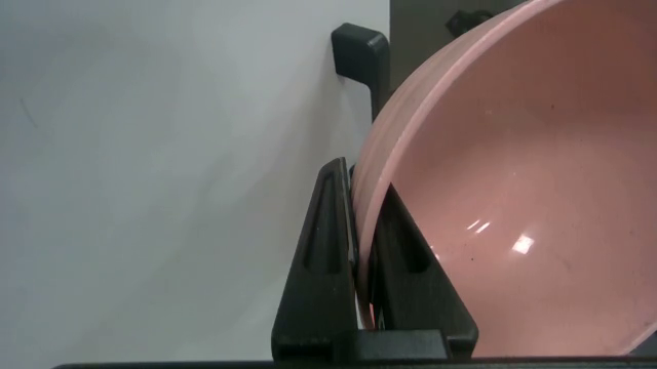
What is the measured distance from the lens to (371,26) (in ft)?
0.495

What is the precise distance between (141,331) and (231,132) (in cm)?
8.4

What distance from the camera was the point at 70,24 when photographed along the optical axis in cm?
7.0

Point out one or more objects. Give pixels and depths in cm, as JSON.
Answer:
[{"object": "pink ribbed bowl", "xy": [514, 205], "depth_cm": 15.0}]

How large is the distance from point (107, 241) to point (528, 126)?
161 millimetres

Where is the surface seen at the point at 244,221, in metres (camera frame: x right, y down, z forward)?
(-0.036, 0.015, 0.146)

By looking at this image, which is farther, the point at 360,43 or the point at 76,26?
the point at 360,43

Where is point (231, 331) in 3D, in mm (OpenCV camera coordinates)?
(-51, 77, 178)

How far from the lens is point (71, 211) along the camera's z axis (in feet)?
0.288

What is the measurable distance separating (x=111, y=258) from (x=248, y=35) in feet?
0.271

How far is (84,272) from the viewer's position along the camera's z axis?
0.323ft

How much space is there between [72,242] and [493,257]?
0.514 ft

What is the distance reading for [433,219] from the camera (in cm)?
14.4

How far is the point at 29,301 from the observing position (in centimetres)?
9.0

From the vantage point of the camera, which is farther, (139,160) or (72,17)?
(139,160)

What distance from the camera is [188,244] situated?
0.412 feet

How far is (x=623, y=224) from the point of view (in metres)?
0.138

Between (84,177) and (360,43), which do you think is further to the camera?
(360,43)
